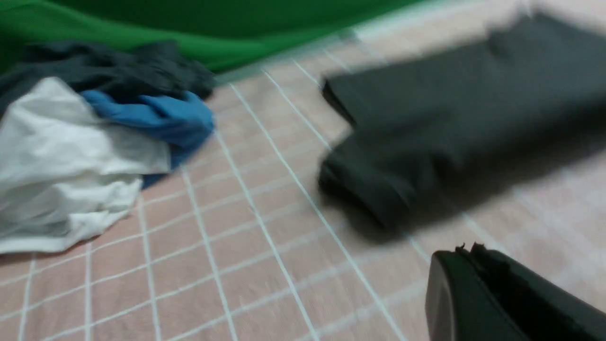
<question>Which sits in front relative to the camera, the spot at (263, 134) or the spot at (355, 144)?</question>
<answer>The spot at (355, 144)</answer>
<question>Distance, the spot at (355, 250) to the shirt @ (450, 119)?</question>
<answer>137 mm</answer>
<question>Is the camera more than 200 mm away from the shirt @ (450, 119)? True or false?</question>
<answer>True</answer>
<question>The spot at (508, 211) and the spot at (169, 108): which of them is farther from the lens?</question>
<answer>The spot at (169, 108)</answer>
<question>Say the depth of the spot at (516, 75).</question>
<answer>437 mm</answer>
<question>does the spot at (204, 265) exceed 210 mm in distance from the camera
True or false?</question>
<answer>True</answer>
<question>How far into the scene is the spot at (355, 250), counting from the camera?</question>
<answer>325 mm</answer>
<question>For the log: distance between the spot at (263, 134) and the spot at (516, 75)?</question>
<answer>269 mm</answer>
